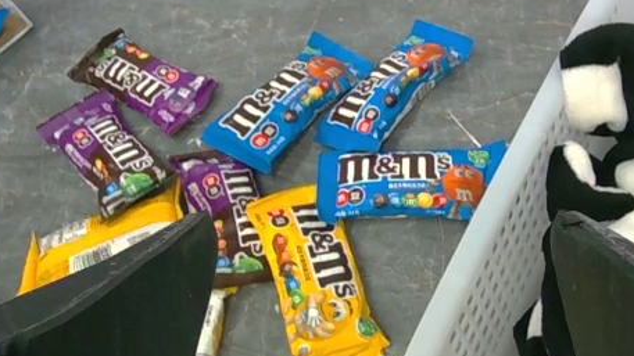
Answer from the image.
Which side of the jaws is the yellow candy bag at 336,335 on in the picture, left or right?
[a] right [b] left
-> b
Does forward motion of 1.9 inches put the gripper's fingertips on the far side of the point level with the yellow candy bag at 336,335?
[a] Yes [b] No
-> b
